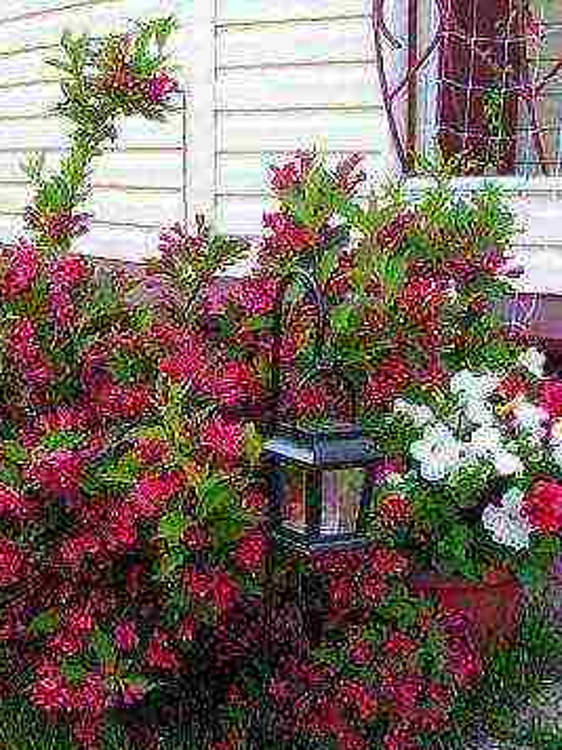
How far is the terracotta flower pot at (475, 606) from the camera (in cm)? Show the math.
Edge pixels: (414, 587), (522, 587)
True size ≈ 23.3 cm
Size in pixels = 522 − 414 = 108 px
Focal length ≈ 1470 px
Distance = focal length × true size ÷ size in pixels = 1470 × 23.3 ÷ 108 = 317.1 cm
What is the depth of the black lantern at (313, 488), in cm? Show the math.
Edge pixels: (320, 432), (320, 549)
True size ≈ 21.3 cm
Size in pixels = 549 − 432 = 117 px
Distance = focal length × true size ÷ size in pixels = 1470 × 21.3 ÷ 117 = 267.6 cm
